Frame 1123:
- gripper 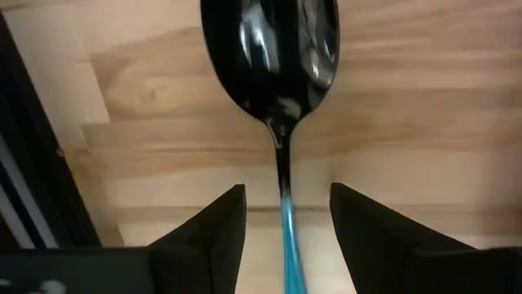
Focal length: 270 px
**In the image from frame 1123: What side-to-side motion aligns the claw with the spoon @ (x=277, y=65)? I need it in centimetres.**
0.5 cm left

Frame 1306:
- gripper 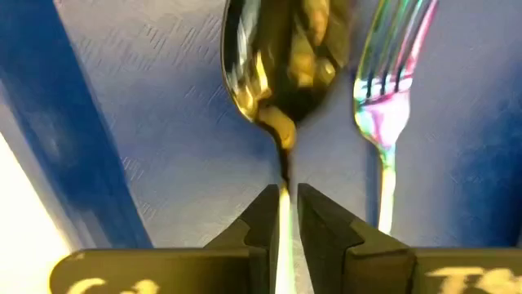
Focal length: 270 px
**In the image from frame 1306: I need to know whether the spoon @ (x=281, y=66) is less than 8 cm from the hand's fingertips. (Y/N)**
Y

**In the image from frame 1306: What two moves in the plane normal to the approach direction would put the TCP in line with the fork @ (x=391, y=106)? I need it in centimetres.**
4.7 cm right, 3.3 cm up

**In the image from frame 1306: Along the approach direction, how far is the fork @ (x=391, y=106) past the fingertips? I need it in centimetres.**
2.0 cm

